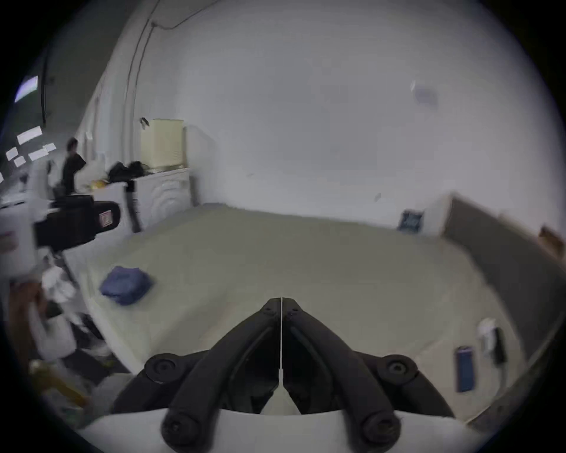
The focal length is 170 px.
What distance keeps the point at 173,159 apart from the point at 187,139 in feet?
0.90

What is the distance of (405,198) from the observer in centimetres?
97.9

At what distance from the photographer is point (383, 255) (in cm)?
69.8

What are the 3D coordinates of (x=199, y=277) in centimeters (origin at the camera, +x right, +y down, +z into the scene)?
(-29.1, 17.5, 52.4)

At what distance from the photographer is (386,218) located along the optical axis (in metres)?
1.07

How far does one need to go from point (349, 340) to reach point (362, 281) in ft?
0.83

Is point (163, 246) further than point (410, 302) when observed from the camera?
Yes

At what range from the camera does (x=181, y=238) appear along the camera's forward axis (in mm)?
780

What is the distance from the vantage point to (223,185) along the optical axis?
140.0 cm

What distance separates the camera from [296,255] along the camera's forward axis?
68.9cm

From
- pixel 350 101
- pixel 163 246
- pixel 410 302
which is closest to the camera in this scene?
pixel 410 302

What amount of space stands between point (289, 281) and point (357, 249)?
403 millimetres

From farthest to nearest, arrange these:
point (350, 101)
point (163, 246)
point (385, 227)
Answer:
point (385, 227) → point (350, 101) → point (163, 246)

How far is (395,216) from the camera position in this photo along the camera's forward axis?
1.05 metres

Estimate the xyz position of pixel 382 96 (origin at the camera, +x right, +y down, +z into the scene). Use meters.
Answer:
(0.677, -0.882, 0.776)

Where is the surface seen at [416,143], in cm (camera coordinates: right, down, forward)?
(92.0, -57.6, 81.6)

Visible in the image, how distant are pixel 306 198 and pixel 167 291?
1.04 meters

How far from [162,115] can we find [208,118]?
2.653 feet

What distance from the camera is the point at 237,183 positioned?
135.0 centimetres

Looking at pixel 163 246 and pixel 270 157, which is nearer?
pixel 163 246

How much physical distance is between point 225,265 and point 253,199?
2.753 feet

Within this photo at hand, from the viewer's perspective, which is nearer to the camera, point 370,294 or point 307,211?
point 370,294

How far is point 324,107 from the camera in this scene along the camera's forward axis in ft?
3.08
